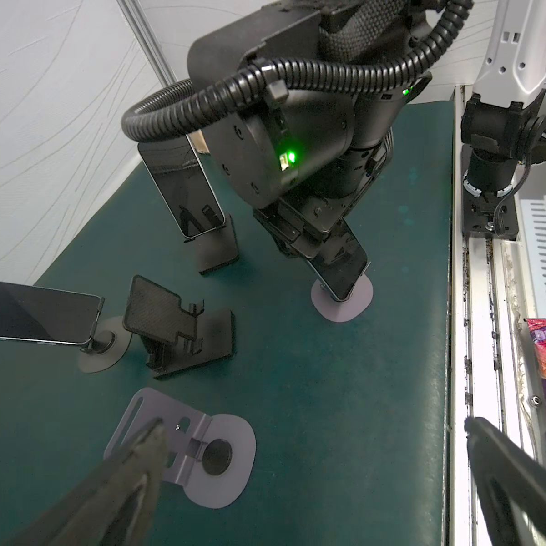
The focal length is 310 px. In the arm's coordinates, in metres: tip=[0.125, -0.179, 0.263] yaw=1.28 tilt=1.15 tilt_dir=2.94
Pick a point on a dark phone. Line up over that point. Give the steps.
Dark phone: at (338, 269)
Spot straight below the gripper: (365, 495)
Error right in the image ≈ -0.005 m
Error up in the image ≈ 0.195 m
Image right, in the arm's axes = (cos(yaw), sin(yaw)) = (cos(1.28), sin(1.28)) = (0.287, 0.958)
Image up, in the arm's axes = (-sin(yaw), cos(yaw)) = (-0.958, 0.287)
Move = error right × image right + error up × image up = -0.005 × (0.287, 0.958) + 0.195 × (-0.958, 0.287) = (-0.188, 0.051) m
Target = tip + move = (0.125, -0.179) + (-0.188, 0.051) = (-0.063, -0.128) m
Distance to move = √((-0.188)² + 0.051²) = 0.195 m
Lined up before moving (within 0.02 m)? 0.195 ≥ 0.02, so no
